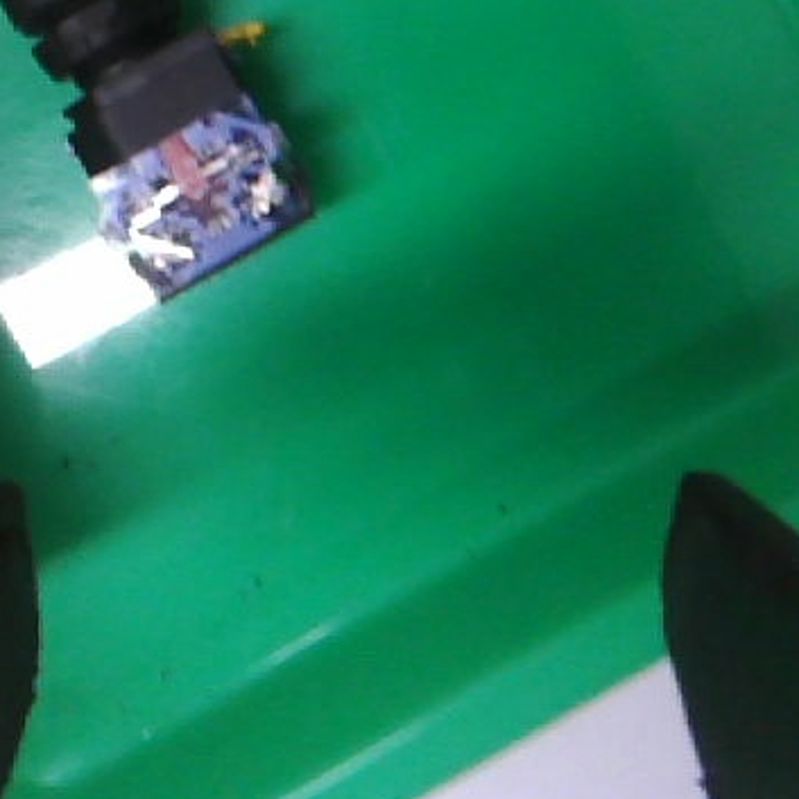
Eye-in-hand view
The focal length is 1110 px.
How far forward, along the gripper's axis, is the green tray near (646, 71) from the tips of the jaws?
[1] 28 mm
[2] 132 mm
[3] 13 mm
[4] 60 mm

2

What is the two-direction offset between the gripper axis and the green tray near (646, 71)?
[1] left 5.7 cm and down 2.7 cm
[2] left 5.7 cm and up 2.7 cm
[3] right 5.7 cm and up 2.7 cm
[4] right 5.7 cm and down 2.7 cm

3

